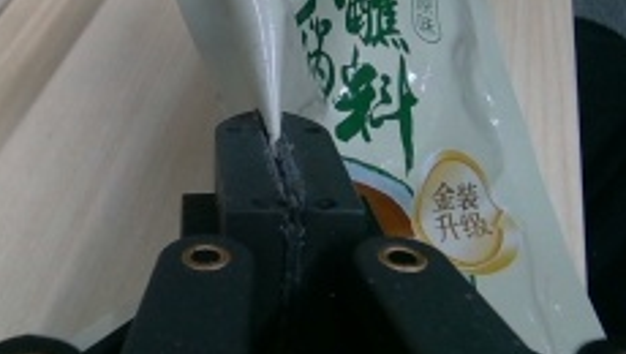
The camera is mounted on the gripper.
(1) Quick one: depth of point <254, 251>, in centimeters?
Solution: Maybe 8.1 centimeters.
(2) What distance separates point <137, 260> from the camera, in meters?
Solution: About 0.165 meters.
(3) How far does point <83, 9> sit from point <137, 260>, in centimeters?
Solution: Somewhere around 9.9 centimeters.
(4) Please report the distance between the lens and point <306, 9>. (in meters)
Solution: About 0.120 meters.
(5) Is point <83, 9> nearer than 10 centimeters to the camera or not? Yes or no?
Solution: no
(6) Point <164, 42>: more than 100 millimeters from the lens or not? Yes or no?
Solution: yes
